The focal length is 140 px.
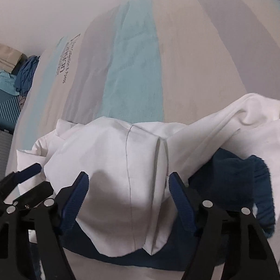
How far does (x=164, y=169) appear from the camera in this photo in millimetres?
146

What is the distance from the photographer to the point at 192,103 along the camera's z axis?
0.684 ft

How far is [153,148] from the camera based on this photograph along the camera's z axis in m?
0.140

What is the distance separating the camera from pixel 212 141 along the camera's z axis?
141mm

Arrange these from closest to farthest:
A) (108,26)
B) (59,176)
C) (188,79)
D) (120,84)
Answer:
1. (59,176)
2. (188,79)
3. (120,84)
4. (108,26)

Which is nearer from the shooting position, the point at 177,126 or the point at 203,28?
the point at 177,126

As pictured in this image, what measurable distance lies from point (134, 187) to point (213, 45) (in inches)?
11.39

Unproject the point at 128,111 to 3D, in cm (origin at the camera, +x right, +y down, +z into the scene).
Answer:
(-2.0, -5.3, 25.5)

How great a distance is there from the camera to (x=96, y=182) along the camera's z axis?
138 millimetres

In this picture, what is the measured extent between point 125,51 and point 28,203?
365mm

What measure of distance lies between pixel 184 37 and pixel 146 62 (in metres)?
0.107

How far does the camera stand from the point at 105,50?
1.128 feet

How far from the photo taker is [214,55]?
0.676 ft

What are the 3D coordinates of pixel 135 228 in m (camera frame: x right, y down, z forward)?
(-0.004, 0.092, 0.128)

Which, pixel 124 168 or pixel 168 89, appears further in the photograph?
pixel 168 89

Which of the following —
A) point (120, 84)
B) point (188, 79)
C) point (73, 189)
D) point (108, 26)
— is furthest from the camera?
point (108, 26)

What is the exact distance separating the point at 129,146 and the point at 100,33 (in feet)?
1.516

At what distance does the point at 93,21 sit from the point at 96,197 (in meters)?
0.650

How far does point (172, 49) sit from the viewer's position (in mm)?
249

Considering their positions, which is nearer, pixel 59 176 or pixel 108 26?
pixel 59 176

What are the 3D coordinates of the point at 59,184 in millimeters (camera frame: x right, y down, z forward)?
(-104, 59, 159)

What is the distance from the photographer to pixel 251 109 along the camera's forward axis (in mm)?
127

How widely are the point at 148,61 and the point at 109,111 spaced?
0.441ft
